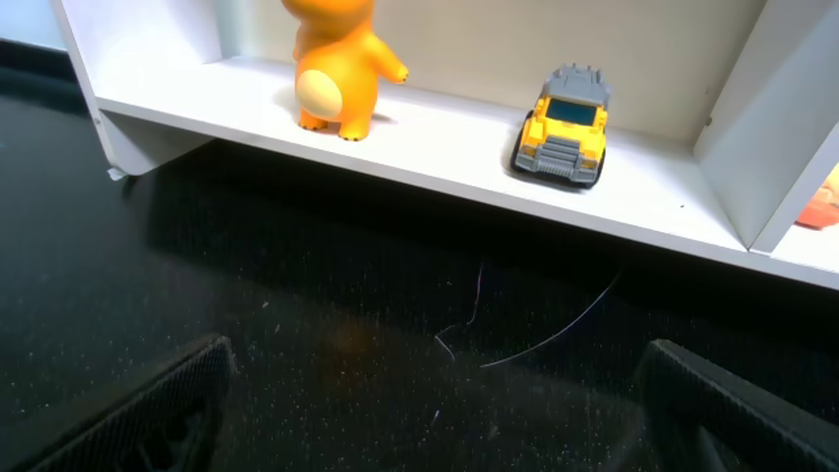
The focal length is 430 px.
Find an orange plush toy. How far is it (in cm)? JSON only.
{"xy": [342, 57], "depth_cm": 30.8}
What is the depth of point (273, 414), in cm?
24.1
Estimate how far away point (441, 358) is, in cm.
28.5
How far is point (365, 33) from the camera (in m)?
0.307
